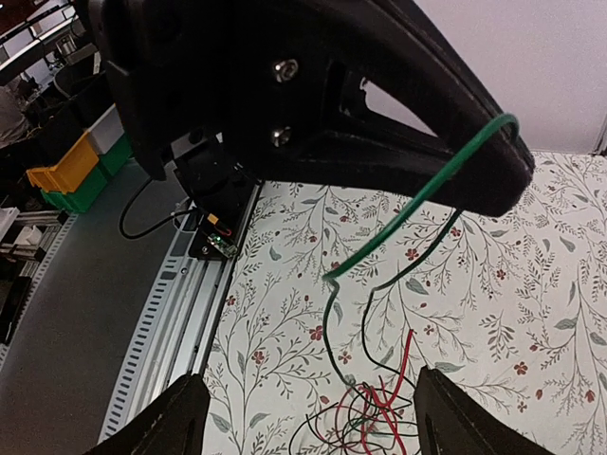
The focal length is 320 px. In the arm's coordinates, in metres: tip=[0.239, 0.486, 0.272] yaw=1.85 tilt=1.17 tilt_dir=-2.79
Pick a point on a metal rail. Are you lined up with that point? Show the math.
Metal rail: pixel (180, 303)
Going straight down, the gripper lands at: (351, 437)
Offset right in the image ≈ -0.229 m
Offset up in the image ≈ 0.182 m
Image right, in the arm's axes = (cos(yaw), sin(yaw)) = (cos(1.85), sin(1.85)) = (-0.276, 0.961)
Image up, in the arm's axes = (-sin(yaw), cos(yaw)) = (-0.961, -0.276)
Move = offset right * image right + offset up * image up = -0.229 * (-0.276, 0.961) + 0.182 * (-0.961, -0.276) = (-0.112, -0.270) m
Goal = tip + move = (0.239, 0.486) + (-0.112, -0.270) = (0.127, 0.216) m
Length of the move = sqrt((-0.112)^2 + (-0.270)^2) = 0.292 m
Lined up (within 0.02 m)? 0.292 >= 0.02, so no
